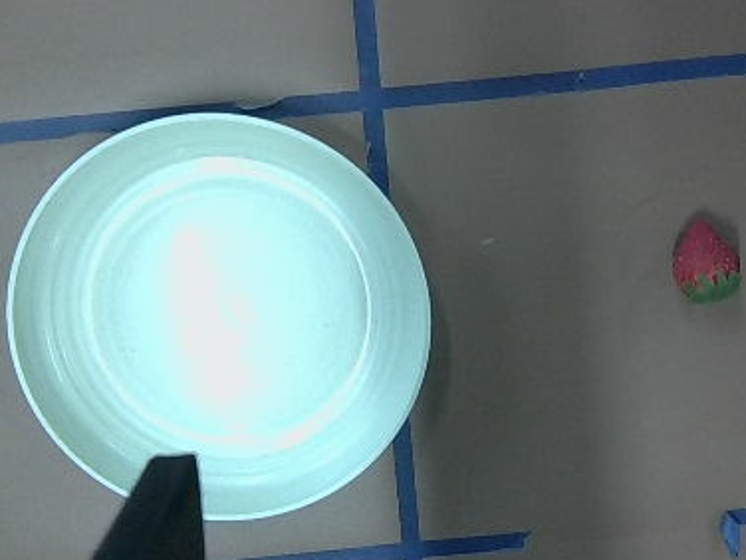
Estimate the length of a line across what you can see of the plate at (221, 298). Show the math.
True span ≈ 19.9 cm
Edge pixels: (14, 257), (423, 371)
Span in pixels = sqrt((423 - 14)^2 + (371 - 257)^2) = 425 px
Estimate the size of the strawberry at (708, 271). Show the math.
True span ≈ 3.5 cm
Edge pixels: (678, 241), (730, 293)
Span in pixels = sqrt((730 - 678)^2 + (293 - 241)^2) = 74 px
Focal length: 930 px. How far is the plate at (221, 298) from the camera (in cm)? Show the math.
Distance from the camera = focal length * true span / span in pixels = 930 * 19.9 / 425 = 43.5 cm
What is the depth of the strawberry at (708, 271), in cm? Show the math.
Distance from the camera = focal length * true span / span in pixels = 930 * 3.5 / 74 = 44.0 cm
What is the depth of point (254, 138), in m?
0.43
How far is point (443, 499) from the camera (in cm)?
48.9
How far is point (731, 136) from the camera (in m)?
0.45
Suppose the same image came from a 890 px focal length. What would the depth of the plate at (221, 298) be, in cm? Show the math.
Distance from the camera = focal length * true span / span in pixels = 890 * 19.9 / 425 = 41.7 cm
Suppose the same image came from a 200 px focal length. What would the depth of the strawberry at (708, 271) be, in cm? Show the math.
Distance from the camera = focal length * true span / span in pixels = 200 * 3.5 / 74 = 9.5 cm
